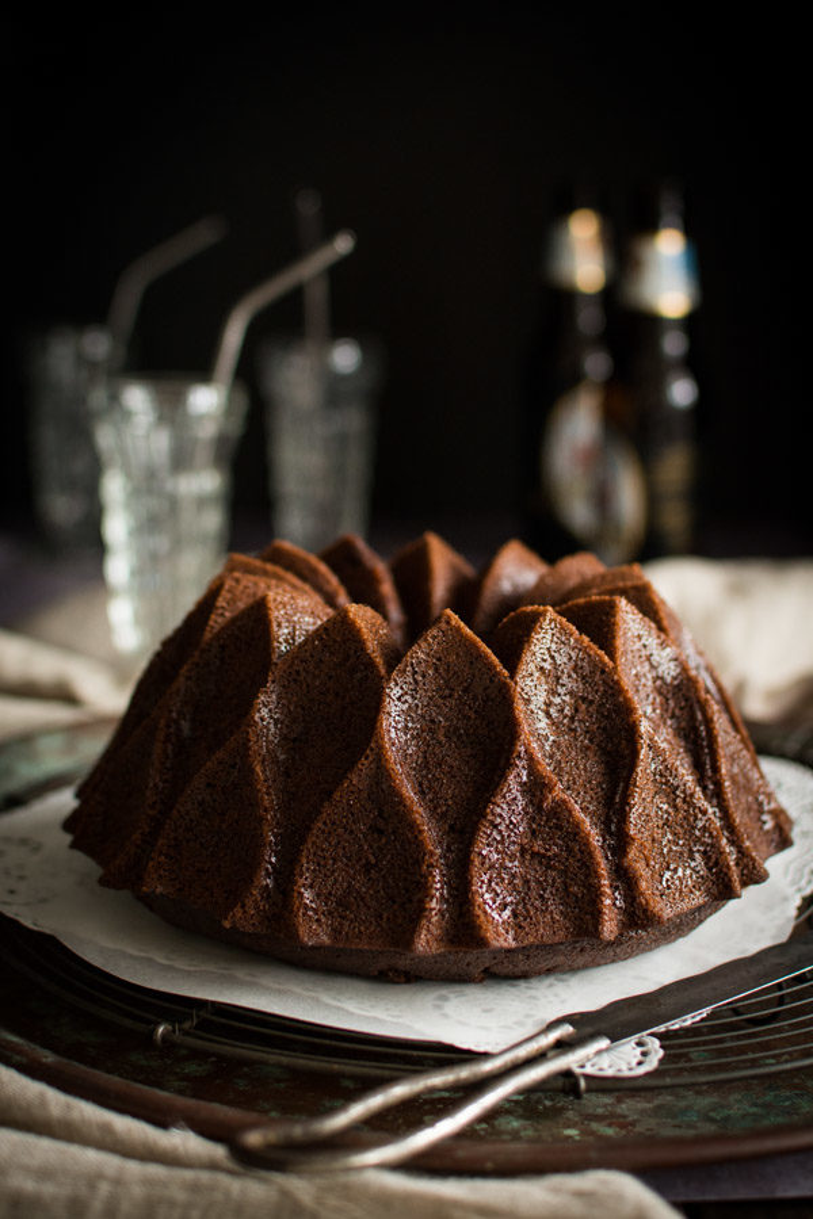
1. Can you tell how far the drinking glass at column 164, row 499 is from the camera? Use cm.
111 cm.
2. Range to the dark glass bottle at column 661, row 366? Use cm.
118 cm.
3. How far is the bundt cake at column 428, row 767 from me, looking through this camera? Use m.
0.72 m.
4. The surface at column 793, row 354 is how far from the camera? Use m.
1.41 m.
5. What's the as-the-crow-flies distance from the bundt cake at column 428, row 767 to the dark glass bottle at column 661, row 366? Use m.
0.52 m.
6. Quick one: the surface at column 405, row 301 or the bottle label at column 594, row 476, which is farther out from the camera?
The surface at column 405, row 301.
